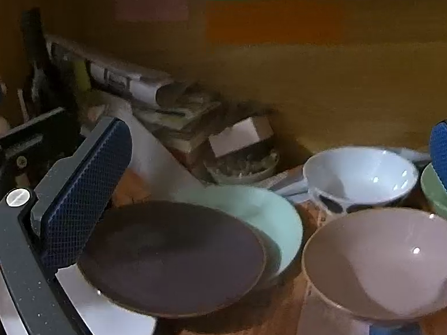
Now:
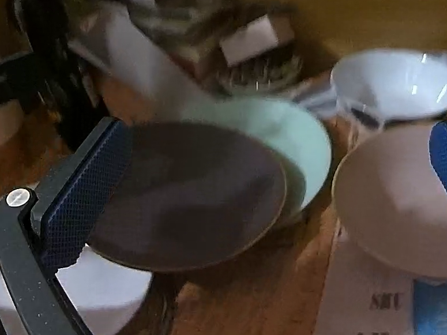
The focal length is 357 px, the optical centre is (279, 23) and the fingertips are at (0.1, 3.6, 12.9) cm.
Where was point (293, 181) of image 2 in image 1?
[270, 253]
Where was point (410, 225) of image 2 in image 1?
[369, 282]
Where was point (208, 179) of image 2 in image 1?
[198, 248]
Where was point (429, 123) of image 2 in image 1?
[386, 207]
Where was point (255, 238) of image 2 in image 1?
[239, 296]
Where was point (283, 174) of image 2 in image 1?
[262, 247]
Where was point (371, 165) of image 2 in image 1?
[336, 237]
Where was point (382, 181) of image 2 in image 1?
[345, 250]
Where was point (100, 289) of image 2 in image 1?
[110, 332]
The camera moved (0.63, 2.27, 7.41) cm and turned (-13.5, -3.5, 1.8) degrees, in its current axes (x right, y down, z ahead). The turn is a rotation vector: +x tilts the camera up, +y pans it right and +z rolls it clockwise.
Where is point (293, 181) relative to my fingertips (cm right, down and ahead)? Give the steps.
Match in image 1: (270, 253)
Lens distortion: too large to triangulate
Depth ≈ 28.8 cm
Right of the camera ≈ 1.2 cm
Down from the camera ≈ 13.6 cm
From the fingertips = (right, down, depth) − fingertips = (1.2, 13.6, 28.8) − (0.1, 3.6, 12.9) = (1.1, 10.0, 15.9) cm
Between the fingers? no
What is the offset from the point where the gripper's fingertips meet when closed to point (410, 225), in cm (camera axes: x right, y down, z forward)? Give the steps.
Match in image 1: (369, 282)
Lens distortion: too large to triangulate
Depth ≈ 22.9 cm
Right of the camera ≈ 10.0 cm
Down from the camera ≈ 15.5 cm
From the fingertips = (right, down, depth) − fingertips = (10.0, 15.5, 22.9) − (0.1, 3.6, 12.9) = (9.9, 11.9, 10.0) cm
Between the fingers? no
